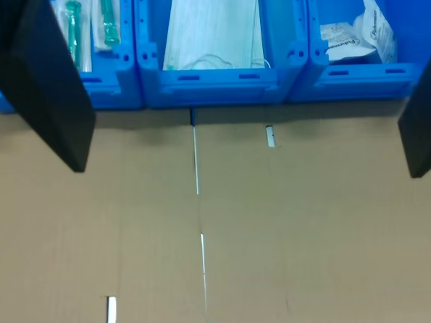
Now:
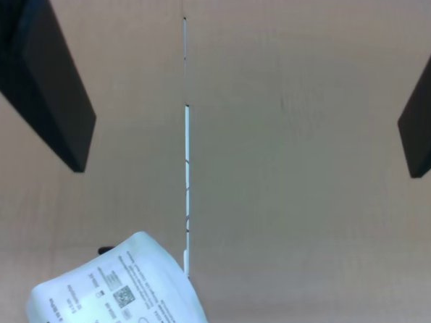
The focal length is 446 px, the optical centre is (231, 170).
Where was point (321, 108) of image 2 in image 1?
[322, 308]
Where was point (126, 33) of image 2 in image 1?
[154, 262]
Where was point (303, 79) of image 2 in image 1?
[304, 279]
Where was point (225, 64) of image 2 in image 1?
[237, 277]
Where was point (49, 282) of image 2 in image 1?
out of view
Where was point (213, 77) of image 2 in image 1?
[228, 292]
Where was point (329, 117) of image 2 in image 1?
[329, 316]
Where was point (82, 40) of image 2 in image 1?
[120, 277]
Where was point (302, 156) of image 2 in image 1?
out of view
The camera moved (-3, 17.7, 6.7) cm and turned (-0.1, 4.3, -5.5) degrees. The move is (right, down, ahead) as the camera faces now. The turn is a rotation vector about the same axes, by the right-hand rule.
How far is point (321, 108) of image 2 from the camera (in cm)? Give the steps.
Match in image 1: (322, 308)
Lens distortion: small
With the camera's turn undone = (322, 308) rotated by (0.1, -4.3, 5.5) degrees = (274, 312)
Disparity in y = 312 − 108 = 204 px
Pixels from centre = 312 − 170 = 142 px
Depth = (focal length × move down − pixels from centre × move ahead) / disparity = (446 × 17.7 − 142 × 6.7) / 204 = (7894.2 − 951.4) / 204 = 6942.8 / 204 = 34.0 cm
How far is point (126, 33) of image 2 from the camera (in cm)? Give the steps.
Match in image 1: (154, 262)
Lens distortion: small
With the camera's turn undone = (154, 262) rotated by (0.1, -4.3, 5.5) degrees = (110, 253)
Disparity in y = 253 − 33 = 220 px
Pixels from centre = 253 − 170 = 83 px
Depth = (focal length × move down − pixels from centre × move ahead) / disparity = (446 × 17.7 − 83 × 6.7) / 220 = (7894.2 − 556.1) / 220 = 7338.1 / 220 = 33.4 cm
